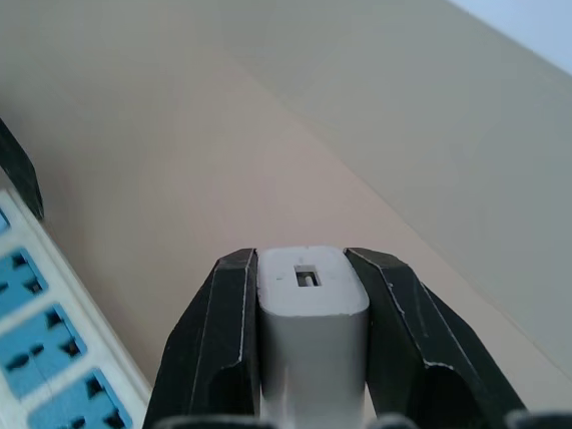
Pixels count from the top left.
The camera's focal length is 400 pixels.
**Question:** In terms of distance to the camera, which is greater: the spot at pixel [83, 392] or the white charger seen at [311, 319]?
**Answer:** spot at pixel [83, 392]

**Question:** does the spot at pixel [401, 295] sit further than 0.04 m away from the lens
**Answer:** yep

